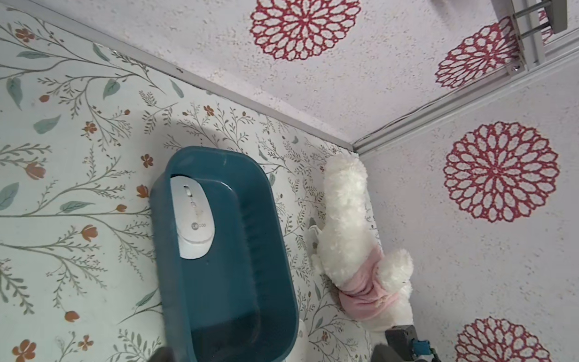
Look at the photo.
**Question:** What's the distance from my viewpoint to the teal storage box at column 239, row 275? Give it in cm. Round it.
**Answer:** 42cm.

**Question:** If you stretched a string from the spot at pixel column 334, row 152 straight to the spot at pixel column 435, row 38, how long would it be? Give it in cm. Round it.
**Answer:** 30cm.

**Question:** how far away is the spot at pixel column 41, row 75 from the teal storage box at column 239, row 275
Give it in cm. Round it.
**Answer:** 31cm.

**Question:** Depth of the spot at pixel column 442, row 181 from the viewer? Give it in cm. Round it.
**Answer:** 78cm.

**Question:** What distance is the spot at pixel column 41, row 75 from the camera at? Give it in cm. Round it.
**Answer:** 33cm.

